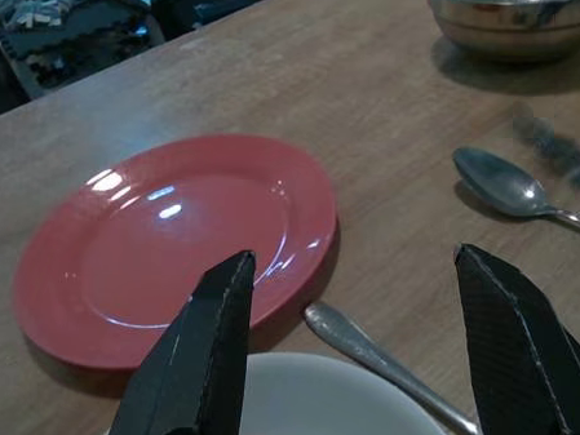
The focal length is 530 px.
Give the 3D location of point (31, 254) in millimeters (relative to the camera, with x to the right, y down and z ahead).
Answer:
(-158, 23, 330)

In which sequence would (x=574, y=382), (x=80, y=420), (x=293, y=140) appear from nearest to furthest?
(x=574, y=382), (x=80, y=420), (x=293, y=140)

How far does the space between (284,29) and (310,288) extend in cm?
37.9

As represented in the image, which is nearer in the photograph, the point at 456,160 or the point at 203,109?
the point at 456,160

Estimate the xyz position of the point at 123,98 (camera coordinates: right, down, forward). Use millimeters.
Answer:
(-163, -117, 519)

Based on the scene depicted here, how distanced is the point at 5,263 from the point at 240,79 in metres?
0.260

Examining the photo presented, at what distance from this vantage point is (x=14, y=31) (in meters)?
1.510

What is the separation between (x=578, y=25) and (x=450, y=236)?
0.200m

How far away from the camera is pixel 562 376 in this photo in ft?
0.236

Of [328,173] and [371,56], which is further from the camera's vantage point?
[371,56]

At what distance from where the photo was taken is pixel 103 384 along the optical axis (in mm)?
266

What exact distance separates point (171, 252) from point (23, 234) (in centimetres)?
12.5

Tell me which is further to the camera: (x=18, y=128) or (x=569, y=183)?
(x=18, y=128)

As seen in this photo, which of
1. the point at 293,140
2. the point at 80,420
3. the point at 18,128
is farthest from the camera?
the point at 18,128

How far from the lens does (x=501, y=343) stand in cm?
8.6

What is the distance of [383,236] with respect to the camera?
0.304 meters

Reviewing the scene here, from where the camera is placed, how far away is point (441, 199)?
31.8 centimetres

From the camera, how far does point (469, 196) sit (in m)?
0.315

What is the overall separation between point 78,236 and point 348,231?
17.3 cm

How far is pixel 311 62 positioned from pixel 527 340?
0.453 meters

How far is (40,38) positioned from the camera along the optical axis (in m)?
1.492

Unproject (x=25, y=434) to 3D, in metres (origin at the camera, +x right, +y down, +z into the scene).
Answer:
(-0.123, 0.101, 0.254)

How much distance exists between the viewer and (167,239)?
33.5 centimetres
